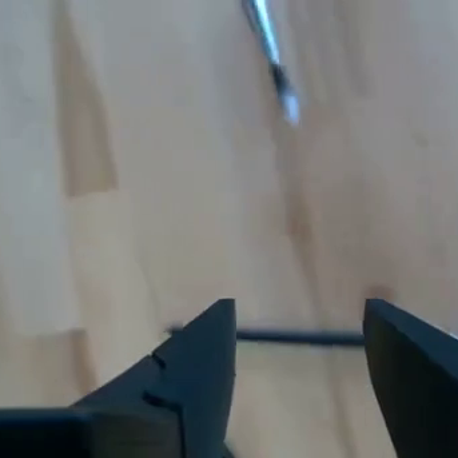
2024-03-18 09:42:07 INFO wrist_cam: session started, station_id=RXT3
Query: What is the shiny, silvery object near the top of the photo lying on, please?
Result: A light wooden surface
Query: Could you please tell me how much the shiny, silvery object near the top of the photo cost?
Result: I'm sorry, but the photo doesn't show what that object cost, so I can't tell.
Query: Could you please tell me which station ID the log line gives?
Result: The station ID given in the log line is RXT3.
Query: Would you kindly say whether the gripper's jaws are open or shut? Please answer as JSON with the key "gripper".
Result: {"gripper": "open"}
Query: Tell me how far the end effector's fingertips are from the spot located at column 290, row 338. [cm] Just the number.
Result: 11.2
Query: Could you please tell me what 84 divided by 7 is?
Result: 84 divided by 7 is 12.
